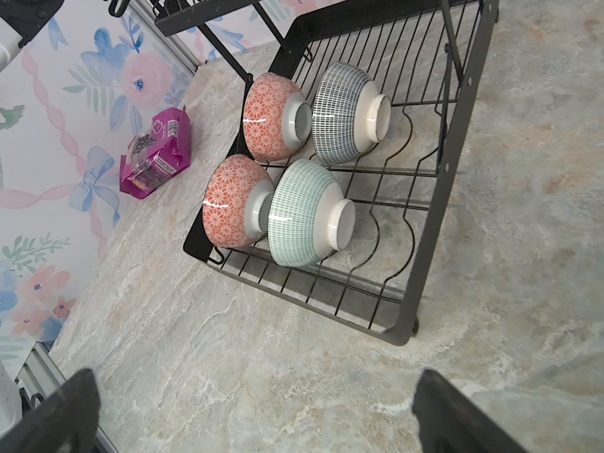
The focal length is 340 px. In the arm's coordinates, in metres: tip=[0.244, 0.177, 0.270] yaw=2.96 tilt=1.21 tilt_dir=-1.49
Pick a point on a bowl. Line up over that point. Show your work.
Bowl: at (236, 206)
Where the gripper would land: (449, 450)
Offset right in the image ≈ -0.135 m
Offset up in the image ≈ 0.205 m
Image right, in the arm's axes = (cos(yaw), sin(yaw)) = (cos(2.96), sin(2.96)) = (-0.984, 0.181)
Image up, in the arm's axes = (-sin(yaw), cos(yaw)) = (-0.181, -0.984)
Move = offset right × image right + offset up × image up = -0.135 × (-0.984, 0.181) + 0.205 × (-0.181, -0.984) = (0.096, -0.226) m
New position = tip + move = (0.244, 0.177) + (0.096, -0.226) = (0.340, -0.049) m
Length of the move = √(0.096² + (-0.226)²) = 0.246 m
Lined up before the move (within 0.02 m)? 0.246 ≥ 0.02, so no
